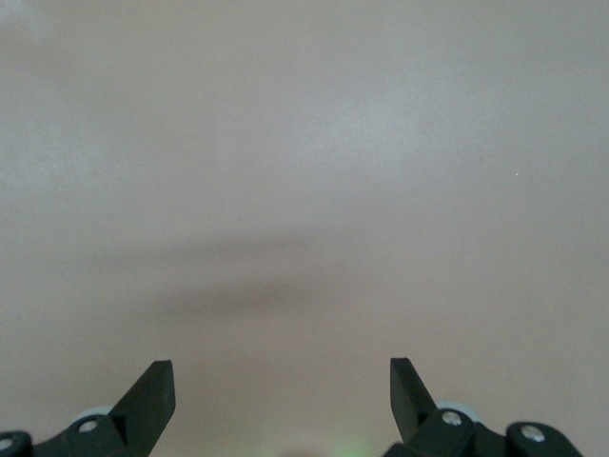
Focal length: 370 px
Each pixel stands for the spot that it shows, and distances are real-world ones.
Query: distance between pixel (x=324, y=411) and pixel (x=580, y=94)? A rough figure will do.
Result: ~70 cm
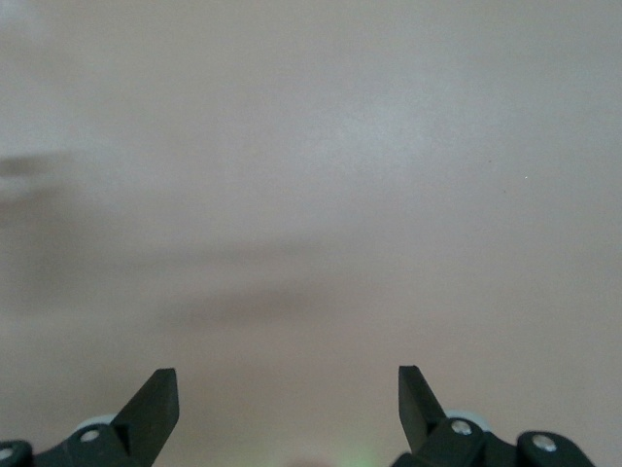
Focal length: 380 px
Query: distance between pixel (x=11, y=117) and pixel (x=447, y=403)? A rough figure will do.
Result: ~90 cm
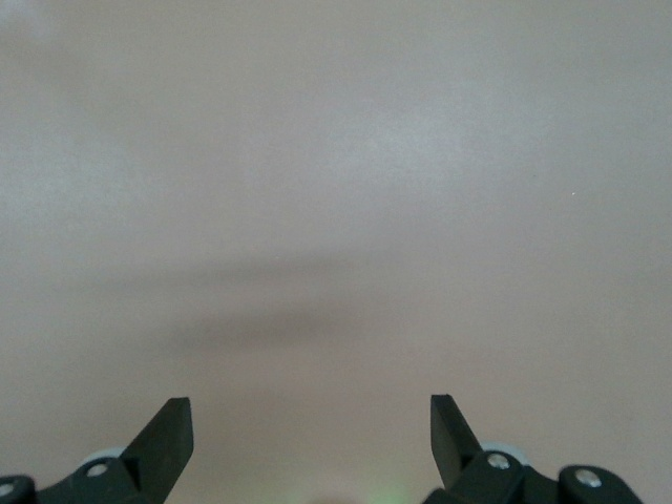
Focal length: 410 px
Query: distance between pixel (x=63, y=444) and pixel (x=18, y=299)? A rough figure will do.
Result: ~27 cm
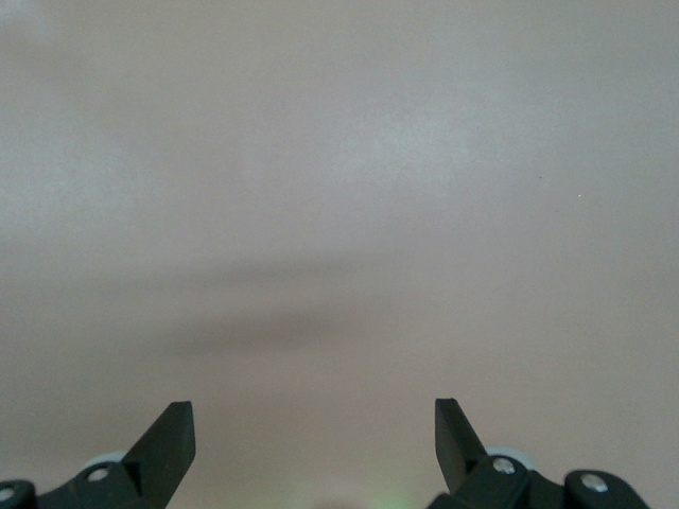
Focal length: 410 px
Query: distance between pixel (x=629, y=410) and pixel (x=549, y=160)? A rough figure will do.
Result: ~42 cm
